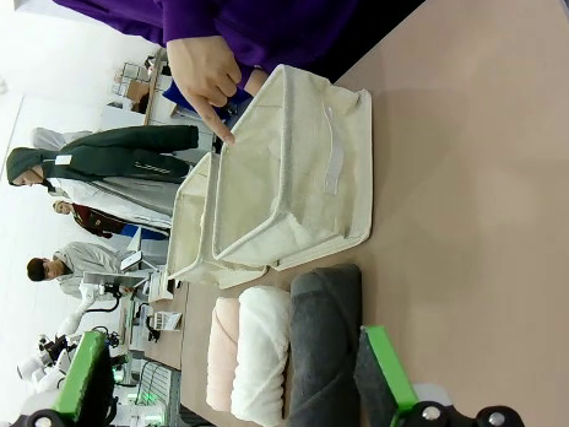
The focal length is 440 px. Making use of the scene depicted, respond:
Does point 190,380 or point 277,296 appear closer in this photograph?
point 277,296

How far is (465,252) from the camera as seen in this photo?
0.404 m

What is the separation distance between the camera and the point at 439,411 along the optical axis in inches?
3.71

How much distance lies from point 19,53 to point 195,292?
4487 mm

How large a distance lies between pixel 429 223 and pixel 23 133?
5980mm

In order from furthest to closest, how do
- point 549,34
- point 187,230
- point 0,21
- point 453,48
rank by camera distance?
point 0,21, point 187,230, point 453,48, point 549,34

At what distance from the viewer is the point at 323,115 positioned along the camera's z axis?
1.834 feet

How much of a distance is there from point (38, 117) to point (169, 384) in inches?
185.60

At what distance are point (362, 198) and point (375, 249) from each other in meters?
0.066

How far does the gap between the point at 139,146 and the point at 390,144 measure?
1731mm

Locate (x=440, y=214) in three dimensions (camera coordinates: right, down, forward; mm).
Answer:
(163, 0, 446)

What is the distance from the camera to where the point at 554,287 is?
1.003 feet

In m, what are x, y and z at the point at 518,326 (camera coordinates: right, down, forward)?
(0.198, 0.093, 0.331)

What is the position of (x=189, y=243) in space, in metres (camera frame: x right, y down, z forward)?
(-0.218, 0.069, 1.008)

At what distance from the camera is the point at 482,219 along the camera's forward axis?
0.392 meters

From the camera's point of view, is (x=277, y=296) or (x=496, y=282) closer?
(x=496, y=282)

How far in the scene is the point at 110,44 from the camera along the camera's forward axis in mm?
4213

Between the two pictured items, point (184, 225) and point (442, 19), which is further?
point (184, 225)

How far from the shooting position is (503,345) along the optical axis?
339 mm

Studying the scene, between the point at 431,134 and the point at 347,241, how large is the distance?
0.172 meters

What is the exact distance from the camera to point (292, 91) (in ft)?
1.784

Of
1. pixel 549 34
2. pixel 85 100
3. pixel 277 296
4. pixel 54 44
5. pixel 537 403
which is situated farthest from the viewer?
pixel 85 100

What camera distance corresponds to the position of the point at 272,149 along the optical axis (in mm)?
796
